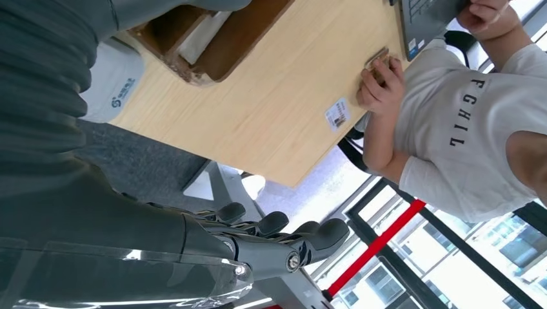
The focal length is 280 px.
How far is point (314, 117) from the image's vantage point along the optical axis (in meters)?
0.551

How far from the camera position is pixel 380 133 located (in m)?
0.689

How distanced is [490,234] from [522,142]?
10.674 ft

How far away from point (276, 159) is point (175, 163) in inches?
39.58

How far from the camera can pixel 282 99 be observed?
1.524 ft

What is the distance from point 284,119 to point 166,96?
22.2 centimetres

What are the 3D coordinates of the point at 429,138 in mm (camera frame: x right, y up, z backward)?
(439, 56, -776)

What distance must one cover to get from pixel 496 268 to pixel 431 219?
0.759m

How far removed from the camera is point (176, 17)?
0.631 feet

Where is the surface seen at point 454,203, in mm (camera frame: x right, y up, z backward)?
(478, -119, -726)

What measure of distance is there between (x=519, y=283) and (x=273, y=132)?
3751mm

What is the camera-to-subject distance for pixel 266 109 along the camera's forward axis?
1.508ft

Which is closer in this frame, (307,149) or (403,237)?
(307,149)

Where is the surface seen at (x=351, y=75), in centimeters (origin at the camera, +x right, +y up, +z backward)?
(15.2, 15.9, -53.4)

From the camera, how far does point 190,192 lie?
1.600m

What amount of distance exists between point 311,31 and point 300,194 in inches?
89.93

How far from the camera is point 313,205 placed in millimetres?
2975

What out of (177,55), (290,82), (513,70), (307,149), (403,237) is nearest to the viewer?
(177,55)

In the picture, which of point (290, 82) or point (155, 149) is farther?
point (155, 149)

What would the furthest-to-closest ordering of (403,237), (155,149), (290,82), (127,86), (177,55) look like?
1. (403,237)
2. (155,149)
3. (290,82)
4. (127,86)
5. (177,55)

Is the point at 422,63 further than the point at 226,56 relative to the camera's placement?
Yes

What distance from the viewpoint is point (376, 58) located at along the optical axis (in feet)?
1.736

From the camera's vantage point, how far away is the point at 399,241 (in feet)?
12.144
